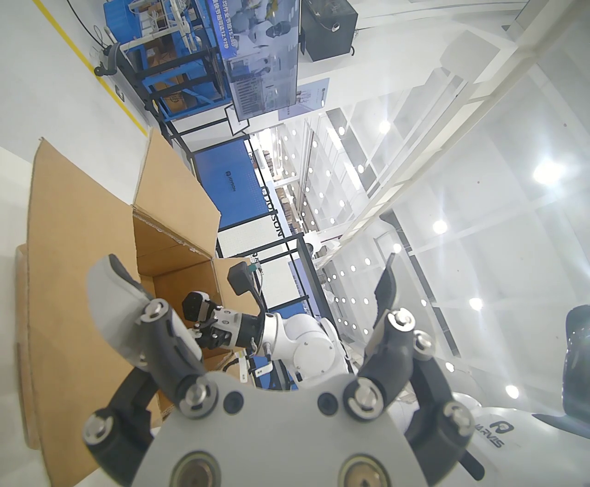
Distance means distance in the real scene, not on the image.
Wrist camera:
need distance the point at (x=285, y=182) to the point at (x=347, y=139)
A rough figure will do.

Roughly 1.9 m.

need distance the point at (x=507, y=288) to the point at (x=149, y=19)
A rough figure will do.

Roughly 6.7 m.

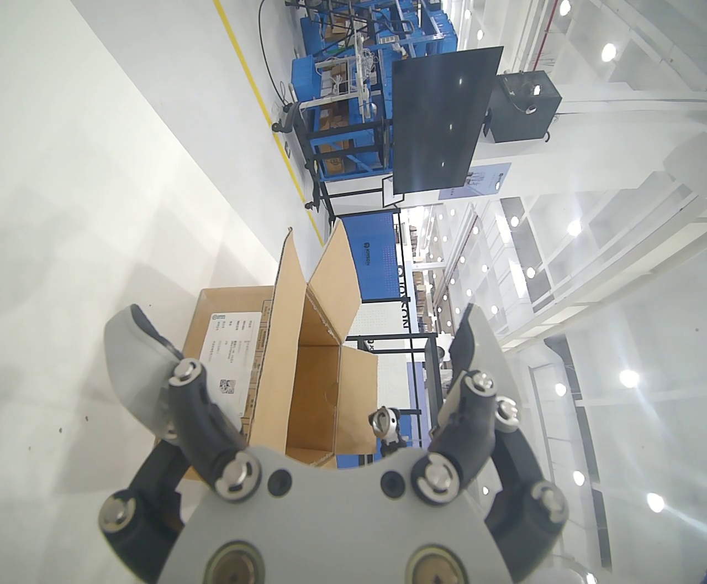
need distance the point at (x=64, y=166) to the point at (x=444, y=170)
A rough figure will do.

Roughly 3.2 m.

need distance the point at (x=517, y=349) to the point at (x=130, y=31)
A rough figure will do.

Roughly 6.3 m.

